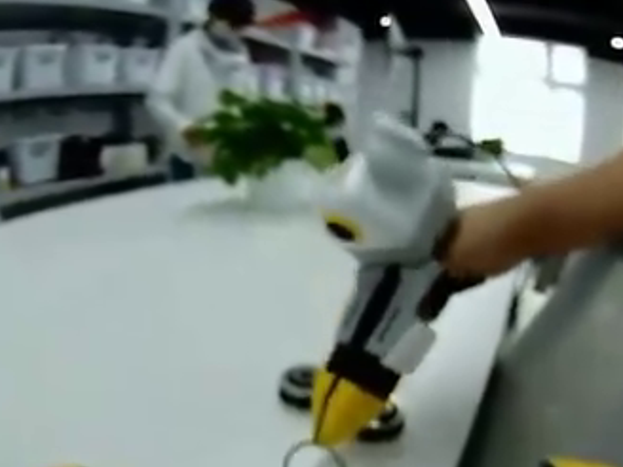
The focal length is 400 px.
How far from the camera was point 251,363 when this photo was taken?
353 millimetres

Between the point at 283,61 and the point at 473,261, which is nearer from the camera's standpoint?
the point at 473,261

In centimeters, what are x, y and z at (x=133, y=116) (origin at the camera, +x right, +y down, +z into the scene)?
(-132.0, -91.2, 275.6)

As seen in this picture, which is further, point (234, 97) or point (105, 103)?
point (105, 103)

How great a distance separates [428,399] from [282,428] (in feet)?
0.414

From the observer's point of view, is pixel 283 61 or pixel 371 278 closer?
pixel 371 278

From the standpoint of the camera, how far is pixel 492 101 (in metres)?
4.557

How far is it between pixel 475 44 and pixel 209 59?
166.08 inches

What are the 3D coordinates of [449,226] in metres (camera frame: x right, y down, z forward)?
(0.089, -0.006, 0.253)

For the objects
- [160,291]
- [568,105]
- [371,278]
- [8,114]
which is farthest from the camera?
[568,105]

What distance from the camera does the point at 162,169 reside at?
2.598 metres

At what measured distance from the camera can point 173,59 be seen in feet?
5.356

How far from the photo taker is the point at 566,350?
270mm

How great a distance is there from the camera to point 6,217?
6.601 ft

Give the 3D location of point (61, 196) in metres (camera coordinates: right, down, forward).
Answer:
(-1.653, -0.295, 2.322)

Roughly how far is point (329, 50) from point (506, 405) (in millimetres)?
4327

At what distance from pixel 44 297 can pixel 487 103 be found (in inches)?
203.43

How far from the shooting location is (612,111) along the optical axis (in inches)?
147.45

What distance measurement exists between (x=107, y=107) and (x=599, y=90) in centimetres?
516.8

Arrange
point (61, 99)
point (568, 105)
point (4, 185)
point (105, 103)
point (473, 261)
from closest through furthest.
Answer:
1. point (473, 261)
2. point (4, 185)
3. point (61, 99)
4. point (105, 103)
5. point (568, 105)

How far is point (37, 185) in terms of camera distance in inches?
74.11

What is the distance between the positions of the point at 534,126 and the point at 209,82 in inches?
164.35

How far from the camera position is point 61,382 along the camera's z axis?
29.8 cm
